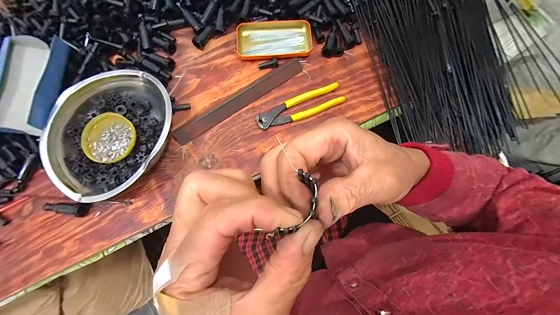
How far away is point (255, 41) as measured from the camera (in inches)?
20.70

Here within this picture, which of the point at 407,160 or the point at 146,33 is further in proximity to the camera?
the point at 146,33

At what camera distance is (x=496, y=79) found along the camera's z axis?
0.498 m

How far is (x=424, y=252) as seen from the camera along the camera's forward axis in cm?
26.6

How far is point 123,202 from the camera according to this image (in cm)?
43.5

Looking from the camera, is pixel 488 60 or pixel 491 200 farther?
pixel 488 60

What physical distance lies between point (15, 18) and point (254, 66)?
456 mm

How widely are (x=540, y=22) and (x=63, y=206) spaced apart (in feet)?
3.230

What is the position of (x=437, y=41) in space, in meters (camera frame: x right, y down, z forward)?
(0.296, -0.217, 0.484)

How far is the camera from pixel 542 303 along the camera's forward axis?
0.170 meters

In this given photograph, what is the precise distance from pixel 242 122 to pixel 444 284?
0.373 metres

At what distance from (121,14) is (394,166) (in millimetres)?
582

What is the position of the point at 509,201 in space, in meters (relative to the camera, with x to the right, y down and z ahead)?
(0.243, 0.046, 0.272)

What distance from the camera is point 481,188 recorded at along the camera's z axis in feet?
0.942

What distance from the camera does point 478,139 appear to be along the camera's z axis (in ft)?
1.531

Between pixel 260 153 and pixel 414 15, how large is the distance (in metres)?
0.398

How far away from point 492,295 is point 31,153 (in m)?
0.645

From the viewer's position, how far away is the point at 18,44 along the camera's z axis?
0.445m

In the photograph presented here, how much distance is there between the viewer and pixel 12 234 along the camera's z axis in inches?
16.77

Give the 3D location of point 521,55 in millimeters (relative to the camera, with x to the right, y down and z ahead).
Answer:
(512, -217, 544)

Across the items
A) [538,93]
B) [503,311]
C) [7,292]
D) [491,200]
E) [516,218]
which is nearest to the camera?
[503,311]

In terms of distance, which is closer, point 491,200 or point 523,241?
point 523,241

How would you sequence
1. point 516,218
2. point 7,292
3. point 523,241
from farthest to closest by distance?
point 7,292 → point 516,218 → point 523,241
